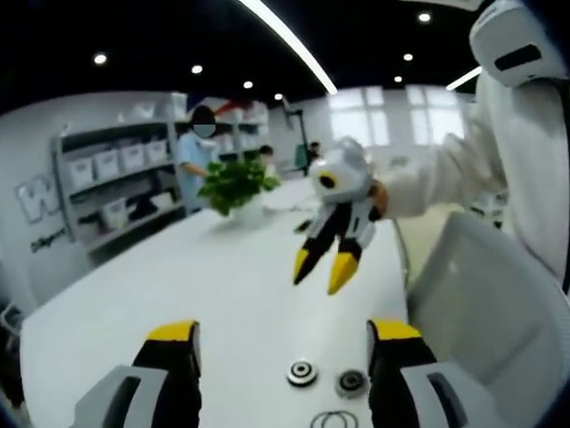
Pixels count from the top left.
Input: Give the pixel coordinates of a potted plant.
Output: (236, 185)
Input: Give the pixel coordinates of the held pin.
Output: No held pin visible
